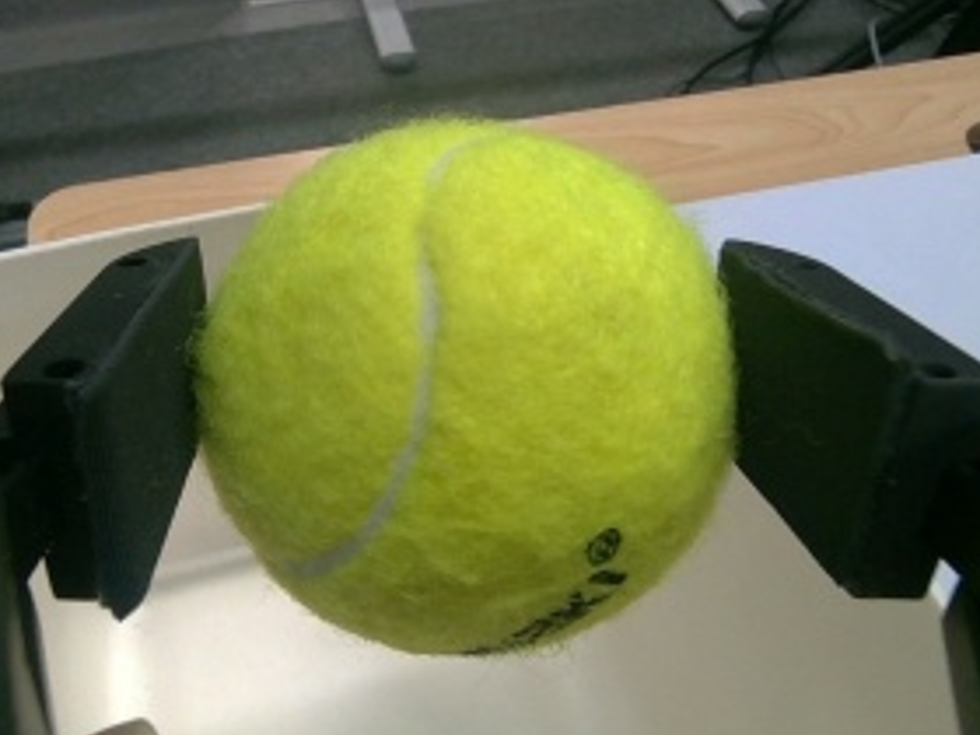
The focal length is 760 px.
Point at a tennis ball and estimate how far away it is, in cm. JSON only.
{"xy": [463, 358], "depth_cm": 8.0}
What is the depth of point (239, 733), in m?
0.241
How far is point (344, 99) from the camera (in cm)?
147.1
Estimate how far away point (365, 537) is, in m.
0.086
